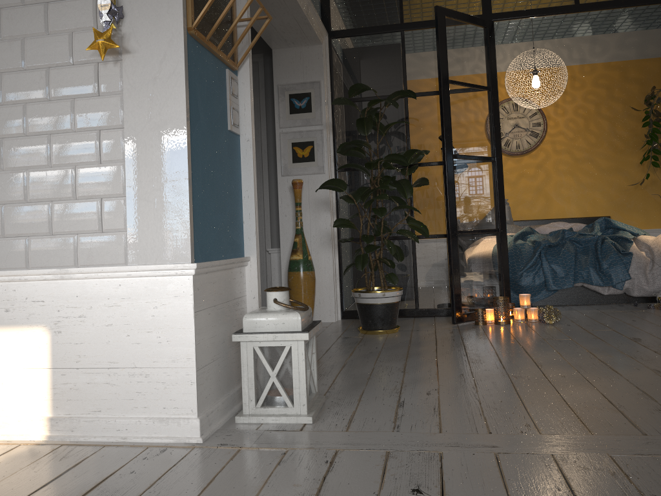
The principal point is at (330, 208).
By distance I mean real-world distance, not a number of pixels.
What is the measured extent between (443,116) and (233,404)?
265 cm

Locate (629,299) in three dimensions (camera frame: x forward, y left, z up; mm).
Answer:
(4741, -2478, -750)

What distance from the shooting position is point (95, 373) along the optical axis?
1.99 metres

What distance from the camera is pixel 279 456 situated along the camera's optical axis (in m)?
1.74

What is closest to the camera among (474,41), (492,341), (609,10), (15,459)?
(15,459)

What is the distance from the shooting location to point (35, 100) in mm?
2053

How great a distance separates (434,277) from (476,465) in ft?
9.71

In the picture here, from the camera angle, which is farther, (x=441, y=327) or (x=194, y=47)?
(x=441, y=327)

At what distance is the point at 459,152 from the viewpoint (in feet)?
13.8

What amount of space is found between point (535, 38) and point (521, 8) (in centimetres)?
268

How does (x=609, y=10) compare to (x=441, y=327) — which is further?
(x=609, y=10)

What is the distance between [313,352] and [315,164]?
8.12ft

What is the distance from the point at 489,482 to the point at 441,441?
32 cm

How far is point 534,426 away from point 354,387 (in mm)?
830

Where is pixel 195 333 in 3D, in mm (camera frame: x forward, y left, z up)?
(1937, 459, -422)

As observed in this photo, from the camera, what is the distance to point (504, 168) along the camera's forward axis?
7047mm

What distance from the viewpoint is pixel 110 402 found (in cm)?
197

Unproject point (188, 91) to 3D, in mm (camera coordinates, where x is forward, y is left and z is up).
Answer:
(1972, 491, 406)

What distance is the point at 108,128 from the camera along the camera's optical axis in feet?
6.57

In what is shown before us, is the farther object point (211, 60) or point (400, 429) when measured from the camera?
point (211, 60)

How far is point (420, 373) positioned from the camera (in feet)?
8.87

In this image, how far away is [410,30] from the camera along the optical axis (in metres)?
4.65

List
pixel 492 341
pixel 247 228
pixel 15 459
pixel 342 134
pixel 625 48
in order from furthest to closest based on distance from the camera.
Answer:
pixel 625 48, pixel 342 134, pixel 492 341, pixel 247 228, pixel 15 459
